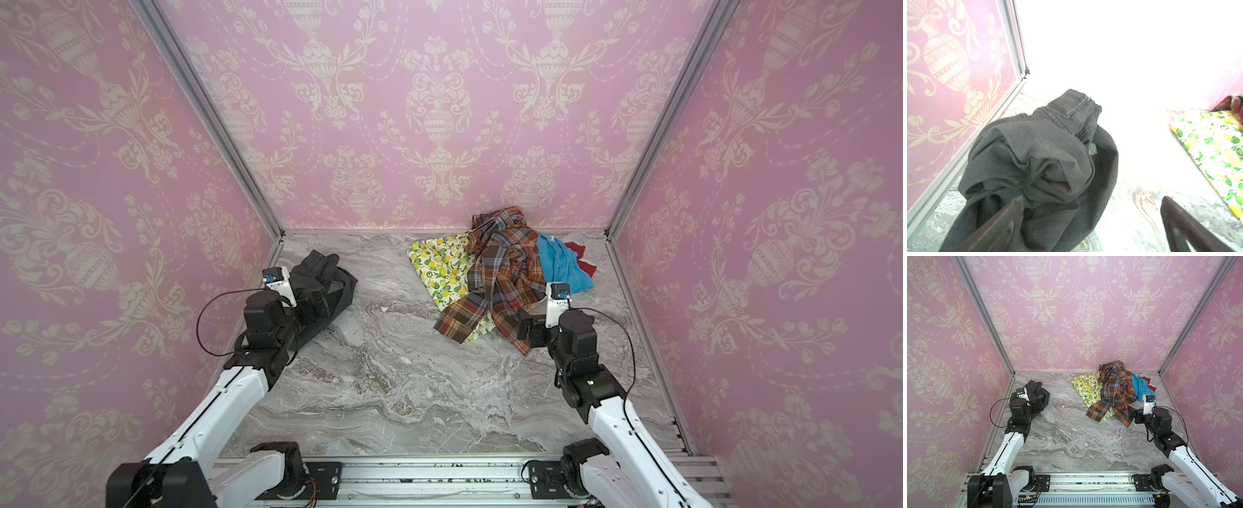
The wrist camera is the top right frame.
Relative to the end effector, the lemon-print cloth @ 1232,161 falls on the right.
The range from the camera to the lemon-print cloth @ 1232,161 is 32.2 cm.
